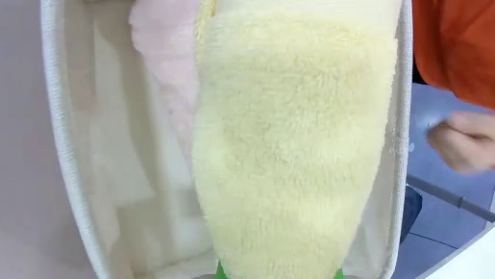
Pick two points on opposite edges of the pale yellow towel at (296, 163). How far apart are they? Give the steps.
True size: about 6.4 cm
Opposite edges: (193, 158), (378, 168)
Size in the image = sqrt((378 - 193)^2 + (168 - 158)^2) = 185 px
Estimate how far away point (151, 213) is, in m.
0.29
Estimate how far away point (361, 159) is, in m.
0.11
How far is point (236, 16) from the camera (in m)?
0.10
